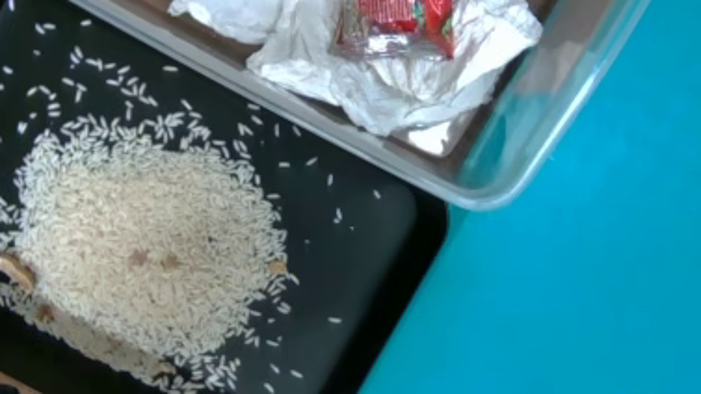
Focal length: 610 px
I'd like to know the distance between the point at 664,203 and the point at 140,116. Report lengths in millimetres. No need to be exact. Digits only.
280
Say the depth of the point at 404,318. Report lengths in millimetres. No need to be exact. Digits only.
331
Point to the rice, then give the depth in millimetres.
144,242, 321mm
